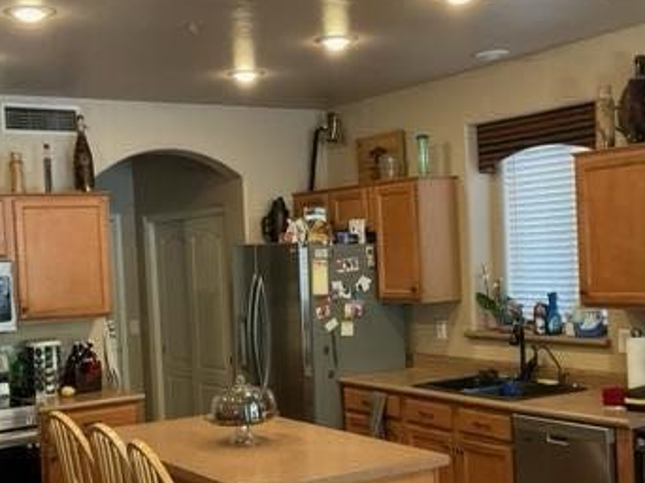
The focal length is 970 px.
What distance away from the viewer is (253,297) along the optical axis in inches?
242

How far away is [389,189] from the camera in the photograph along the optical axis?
5908mm

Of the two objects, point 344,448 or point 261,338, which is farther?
point 261,338

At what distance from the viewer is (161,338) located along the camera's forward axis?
7874 millimetres

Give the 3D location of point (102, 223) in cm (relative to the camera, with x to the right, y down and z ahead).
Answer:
(-130, -10, 572)

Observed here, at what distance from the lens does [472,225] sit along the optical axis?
19.0 feet

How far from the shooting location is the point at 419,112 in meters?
6.13

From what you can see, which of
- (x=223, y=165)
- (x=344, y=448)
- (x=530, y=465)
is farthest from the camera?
(x=223, y=165)

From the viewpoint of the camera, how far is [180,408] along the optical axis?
25.1ft

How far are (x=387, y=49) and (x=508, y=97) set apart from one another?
2.88 ft

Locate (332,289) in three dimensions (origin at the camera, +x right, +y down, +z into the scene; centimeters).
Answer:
(6, 29, 587)

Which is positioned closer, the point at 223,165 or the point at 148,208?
the point at 223,165

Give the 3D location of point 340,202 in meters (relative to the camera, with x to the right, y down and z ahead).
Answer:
(0.12, -0.25, 6.28)

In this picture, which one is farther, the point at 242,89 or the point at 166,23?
the point at 242,89

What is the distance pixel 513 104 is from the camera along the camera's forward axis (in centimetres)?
546

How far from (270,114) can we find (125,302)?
7.61ft

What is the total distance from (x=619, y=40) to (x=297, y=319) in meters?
2.37

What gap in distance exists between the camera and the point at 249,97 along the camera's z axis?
6.21 meters

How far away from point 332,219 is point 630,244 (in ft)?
7.63

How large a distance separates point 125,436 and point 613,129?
272 centimetres

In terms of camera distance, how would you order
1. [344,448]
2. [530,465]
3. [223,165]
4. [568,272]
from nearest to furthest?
[344,448]
[530,465]
[568,272]
[223,165]

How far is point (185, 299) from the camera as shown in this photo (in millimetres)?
7531

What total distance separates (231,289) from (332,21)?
113 inches
